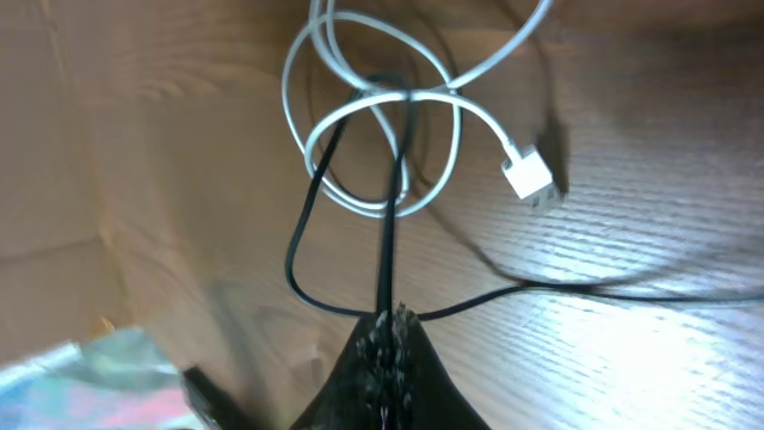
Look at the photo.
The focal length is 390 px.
**Question:** With the gripper opened to 1 in, will the plug fit between the fingers? True or false?
**Answer:** true

**Question:** How long is the plug please? Give it in inches.
**Answer:** approx. 1 in

